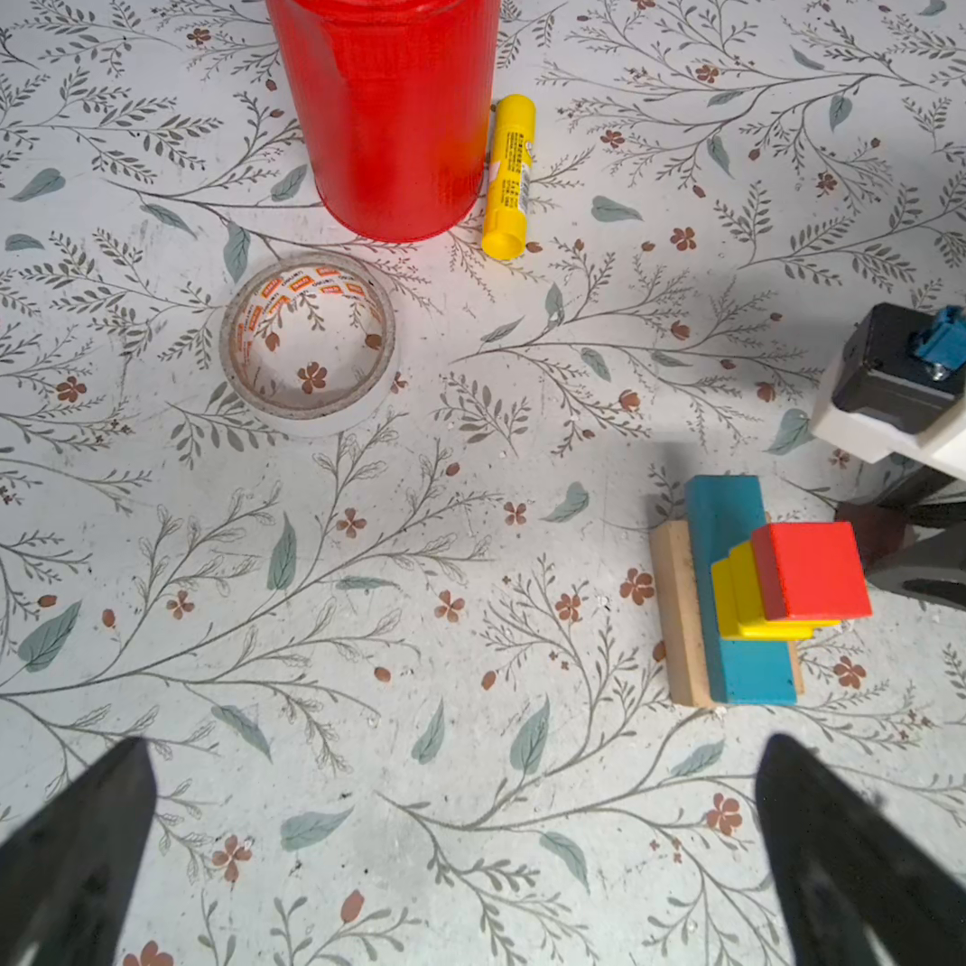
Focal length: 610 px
In a straight line, how far is the tape roll at column 310, row 341 from the fingertips? Answer in centimetres. Reply in plain English.
Distance from the fingertips to the tape roll at column 310, row 341: 27.6 cm.
Is the red cube at column 815, row 570 positioned less than 7.4 cm from the arm's fingertips?
nope
